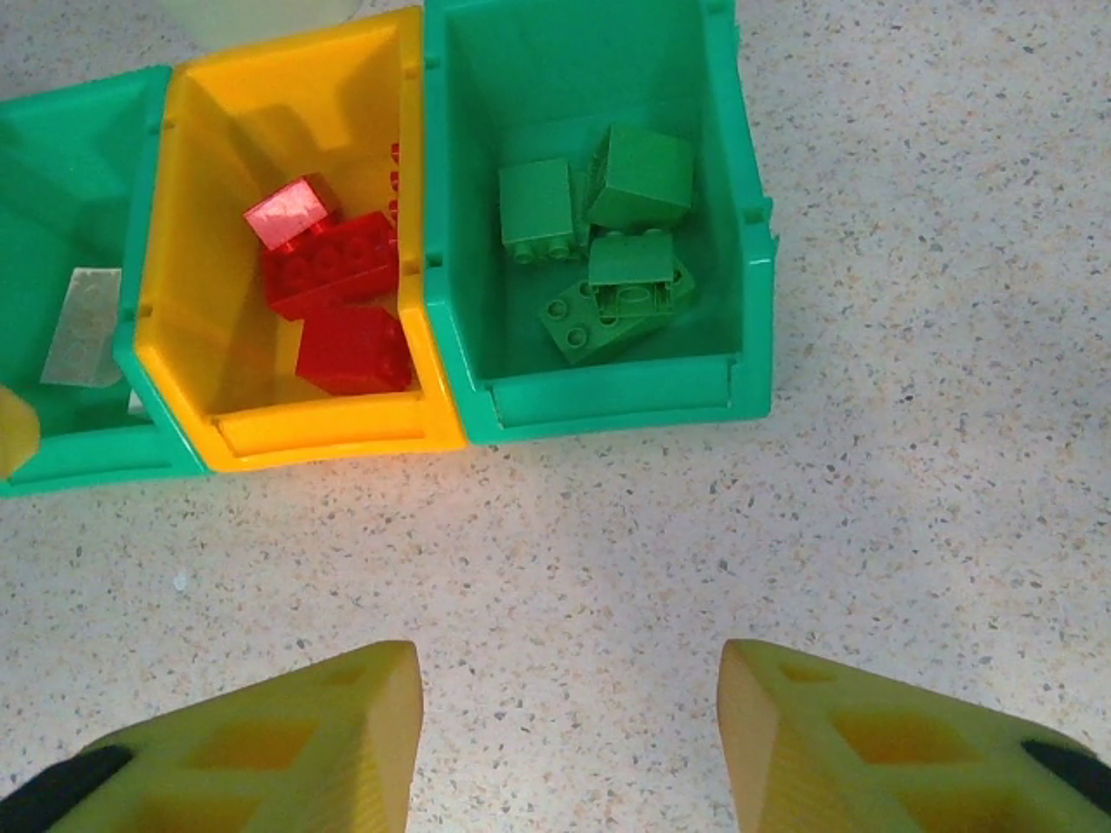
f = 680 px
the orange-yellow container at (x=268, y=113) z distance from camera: 0.32 meters
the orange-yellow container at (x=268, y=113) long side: 0.18 meters
